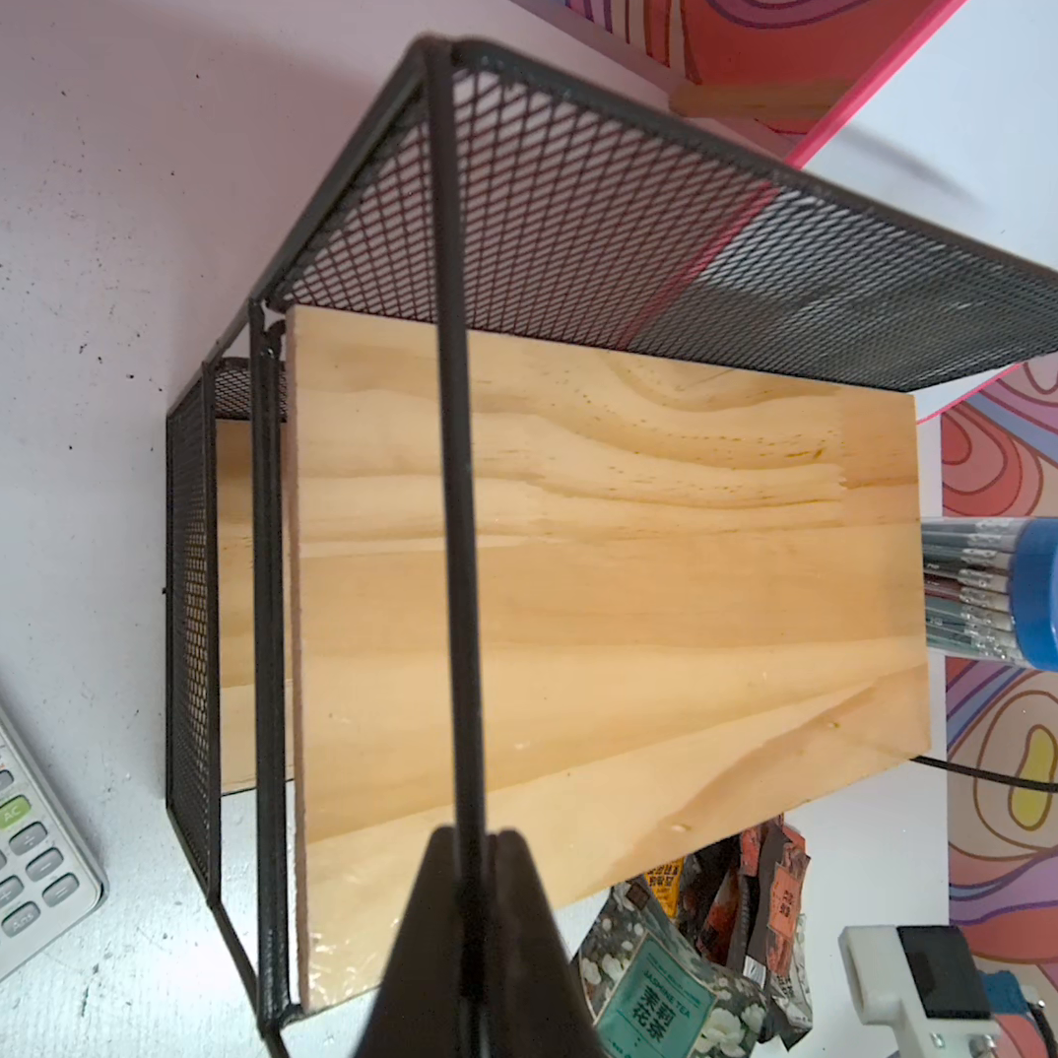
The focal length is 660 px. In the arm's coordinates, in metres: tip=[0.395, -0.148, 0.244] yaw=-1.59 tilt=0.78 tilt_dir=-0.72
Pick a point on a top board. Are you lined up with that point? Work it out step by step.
Top board: at (694, 500)
Spot straight below the gripper: (321, 763)
Gap right in the picture ≈ 0.120 m
Gap up in the picture ≈ 0.060 m
Picture right, in the arm's axes = (cos(yaw), sin(yaw)) = (cos(-1.59), sin(-1.59)) = (-0.019, -1.000)
Picture up, in the arm's axes = (-sin(yaw), cos(yaw)) = (1.000, -0.019)
Move = gap right · picture right + gap up · picture up = 0.120 · (-0.019, -1.000) + 0.060 · (1.000, -0.019) = (0.058, -0.121) m
Target = tip + move = (0.395, -0.148) + (0.058, -0.121) = (0.453, -0.269) m
Length of the move = √(0.058² + (-0.121)²) = 0.134 m
Lined up (within 0.02 m)? 0.134 ≥ 0.02, so no
